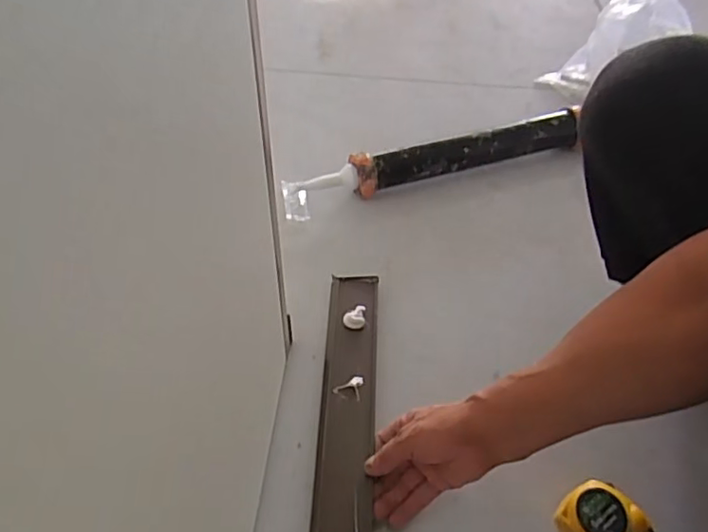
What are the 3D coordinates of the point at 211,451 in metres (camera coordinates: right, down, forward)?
(-0.137, 0.178, 0.557)

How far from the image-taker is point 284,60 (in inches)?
42.94

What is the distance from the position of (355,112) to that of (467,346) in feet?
1.68

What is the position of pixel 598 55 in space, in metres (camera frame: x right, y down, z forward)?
(0.425, -0.365, 1.011)

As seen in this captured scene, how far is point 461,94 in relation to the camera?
3.454 feet

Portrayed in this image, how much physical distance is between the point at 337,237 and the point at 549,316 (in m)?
0.29

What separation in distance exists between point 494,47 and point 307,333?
2.509 feet

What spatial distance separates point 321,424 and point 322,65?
0.74 meters

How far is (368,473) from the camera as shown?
0.55 metres

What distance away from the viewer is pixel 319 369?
0.67 metres

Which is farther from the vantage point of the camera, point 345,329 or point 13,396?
point 345,329

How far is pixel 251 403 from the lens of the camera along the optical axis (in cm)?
58.1

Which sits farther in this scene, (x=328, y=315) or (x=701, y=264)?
(x=328, y=315)

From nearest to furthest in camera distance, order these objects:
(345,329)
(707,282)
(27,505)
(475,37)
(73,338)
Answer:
(707,282)
(27,505)
(73,338)
(345,329)
(475,37)

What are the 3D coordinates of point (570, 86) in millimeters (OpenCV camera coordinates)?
(396, -326, 1062)

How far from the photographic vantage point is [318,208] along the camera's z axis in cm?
81.6

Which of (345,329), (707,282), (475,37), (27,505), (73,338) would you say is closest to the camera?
(707,282)

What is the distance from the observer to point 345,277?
28.82 inches

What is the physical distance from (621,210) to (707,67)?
11.2 centimetres

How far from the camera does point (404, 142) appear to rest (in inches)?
39.75

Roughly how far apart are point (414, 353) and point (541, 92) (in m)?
0.63

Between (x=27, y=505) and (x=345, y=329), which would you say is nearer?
(x=27, y=505)

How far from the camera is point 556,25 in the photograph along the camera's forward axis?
123.8cm
